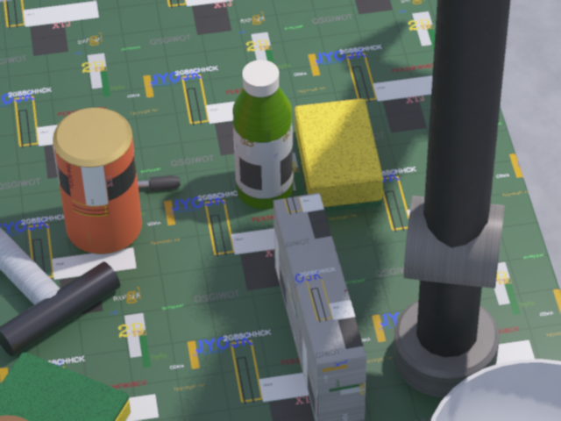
The distance between the lens and the can seen at (97,180) is 162 cm.
The camera's distance to the sponge seen at (338,154) comes out to 172 cm.
Relative to the camera, point (131,23) sits at a depth of 189 cm.
Seen from the camera, the plug seen at (160,182) lies at a depth of 174 cm.
